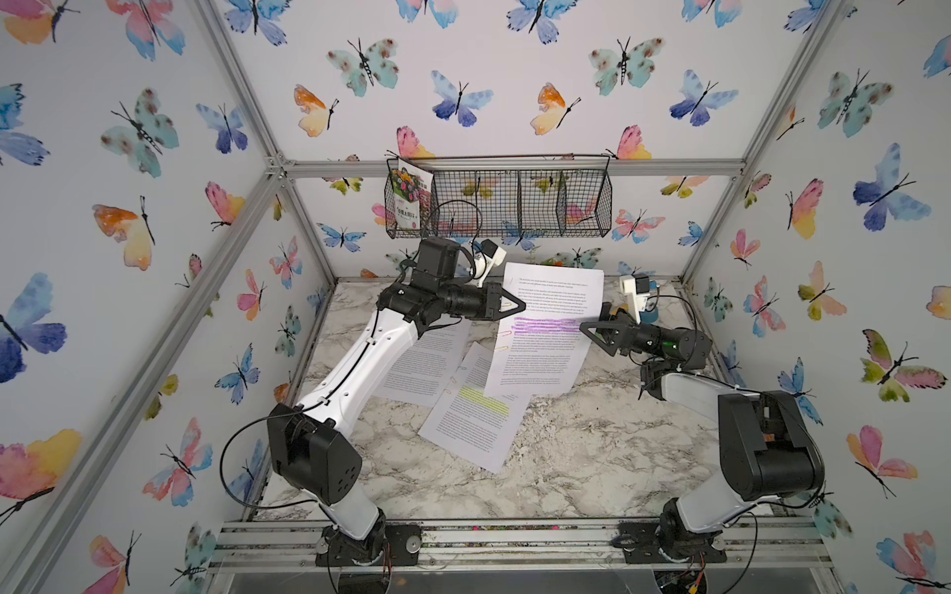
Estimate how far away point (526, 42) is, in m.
0.76
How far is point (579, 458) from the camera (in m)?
0.87
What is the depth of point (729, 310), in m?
1.06
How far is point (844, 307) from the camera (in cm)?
70.3
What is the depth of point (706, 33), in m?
0.74
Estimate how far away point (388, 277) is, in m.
1.27
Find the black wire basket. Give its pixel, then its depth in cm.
(536, 195), 98.6 cm
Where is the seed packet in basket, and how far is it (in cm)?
(409, 184), 89.6 cm
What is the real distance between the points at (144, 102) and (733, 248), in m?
1.32
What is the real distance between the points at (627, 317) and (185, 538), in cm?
91.7
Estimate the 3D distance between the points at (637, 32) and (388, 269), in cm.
90.2
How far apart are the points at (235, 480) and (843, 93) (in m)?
1.46
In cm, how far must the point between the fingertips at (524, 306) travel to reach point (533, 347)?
8.9
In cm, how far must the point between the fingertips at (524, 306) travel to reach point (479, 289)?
10.4
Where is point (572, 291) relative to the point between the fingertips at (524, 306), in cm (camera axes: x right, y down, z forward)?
9.8, -3.0, 2.0
